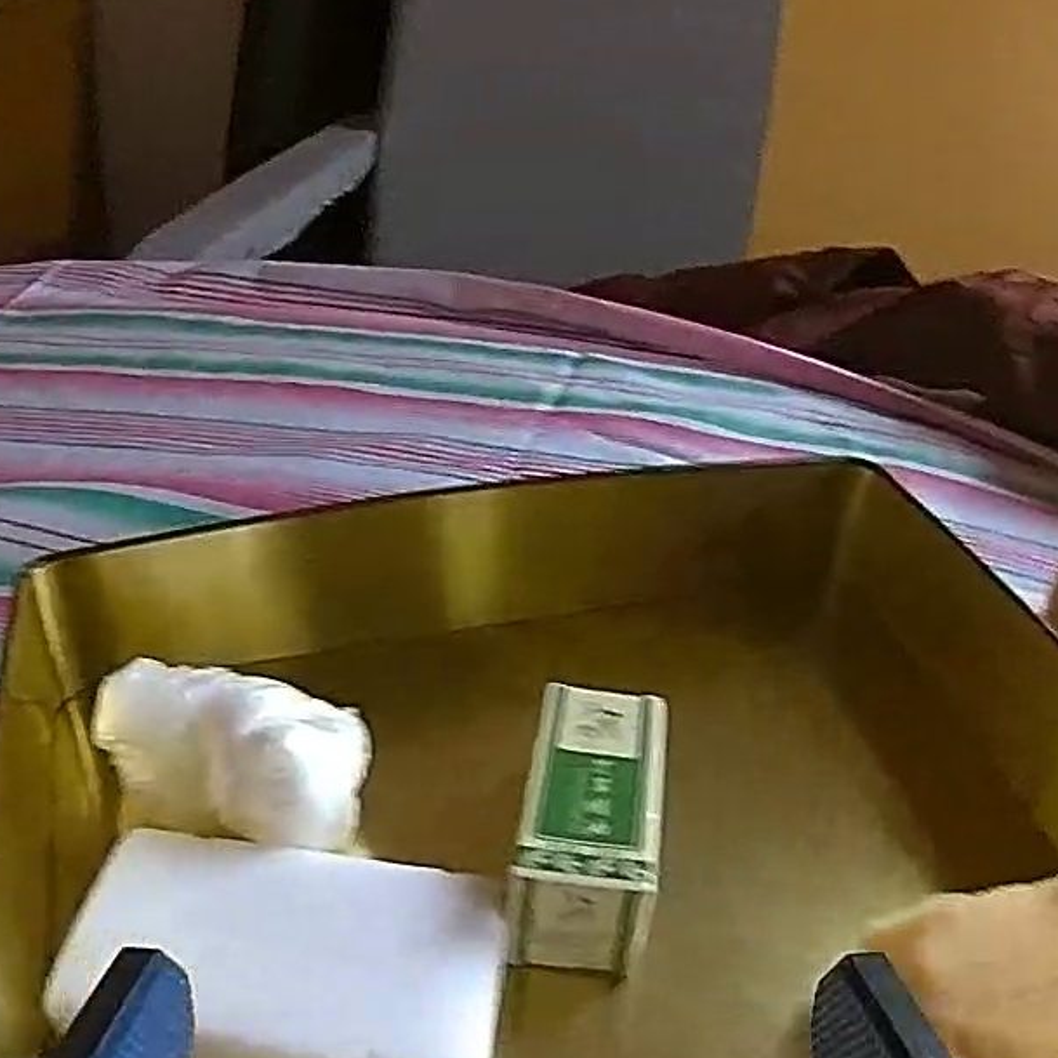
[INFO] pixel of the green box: 588,829
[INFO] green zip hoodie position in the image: Not in the image.
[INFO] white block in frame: Yes.
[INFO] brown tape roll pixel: No brown tape roll in this image.
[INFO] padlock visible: No.
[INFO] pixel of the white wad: 237,751
